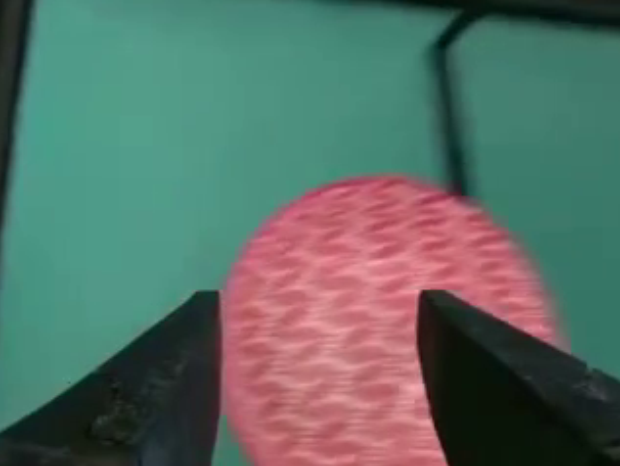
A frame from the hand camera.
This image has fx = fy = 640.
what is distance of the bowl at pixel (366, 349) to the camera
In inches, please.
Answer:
Around 8.9 in.
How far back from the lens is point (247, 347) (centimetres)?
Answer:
Around 21.7 cm.
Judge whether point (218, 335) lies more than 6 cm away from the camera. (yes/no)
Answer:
Yes.
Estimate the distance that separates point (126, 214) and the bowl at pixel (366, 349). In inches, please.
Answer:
Around 4.8 in.
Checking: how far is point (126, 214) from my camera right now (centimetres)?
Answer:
Around 27.5 cm.
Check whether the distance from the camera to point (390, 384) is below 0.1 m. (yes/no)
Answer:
No.
